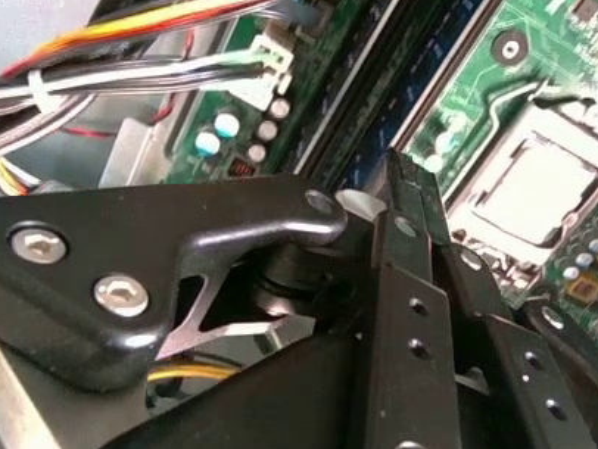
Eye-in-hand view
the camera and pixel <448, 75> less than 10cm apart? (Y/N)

N.

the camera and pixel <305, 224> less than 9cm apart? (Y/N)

N.

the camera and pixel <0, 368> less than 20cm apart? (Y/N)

Y.

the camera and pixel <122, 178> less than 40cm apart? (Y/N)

Y.

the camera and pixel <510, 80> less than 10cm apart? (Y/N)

N.

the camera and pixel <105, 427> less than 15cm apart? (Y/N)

Y.

